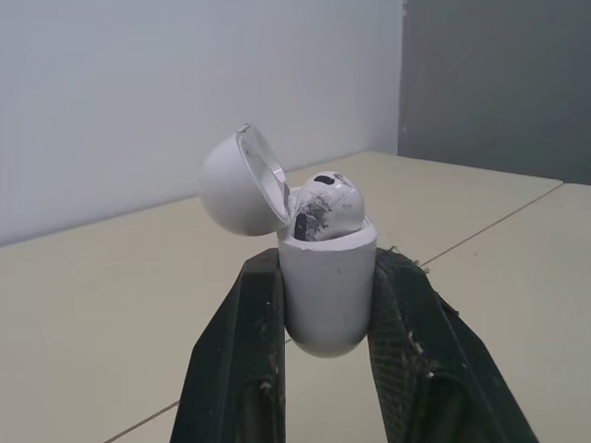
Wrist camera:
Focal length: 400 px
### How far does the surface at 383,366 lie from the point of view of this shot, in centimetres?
7 cm

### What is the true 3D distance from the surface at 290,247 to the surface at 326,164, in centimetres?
80 cm

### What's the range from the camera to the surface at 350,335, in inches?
3 in

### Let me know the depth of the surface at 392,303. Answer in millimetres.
70 mm

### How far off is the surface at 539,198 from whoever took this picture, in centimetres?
57 cm

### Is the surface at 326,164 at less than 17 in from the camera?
no

